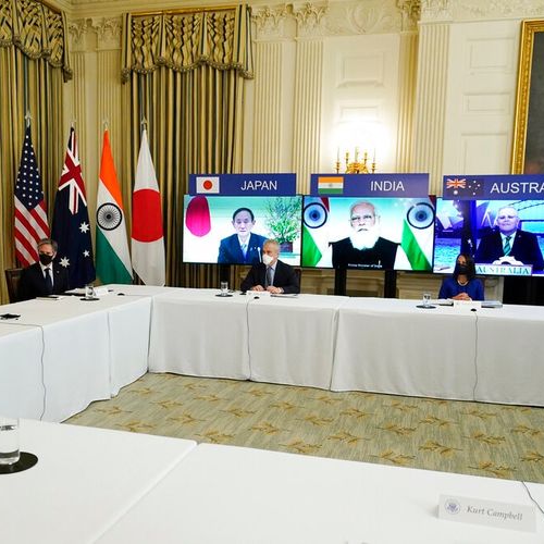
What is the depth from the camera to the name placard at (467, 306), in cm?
441.0
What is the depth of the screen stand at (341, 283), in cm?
639.1
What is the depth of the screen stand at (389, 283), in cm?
621.9
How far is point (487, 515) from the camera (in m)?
1.21
